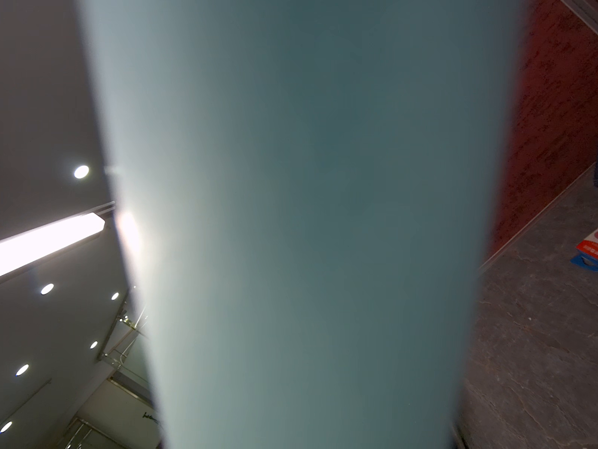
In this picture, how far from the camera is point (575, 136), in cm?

around 57.2 centimetres

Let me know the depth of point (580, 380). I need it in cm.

around 37.4 centimetres

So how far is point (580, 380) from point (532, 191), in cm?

around 41.4 centimetres

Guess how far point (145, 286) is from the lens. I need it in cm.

around 9.1 centimetres

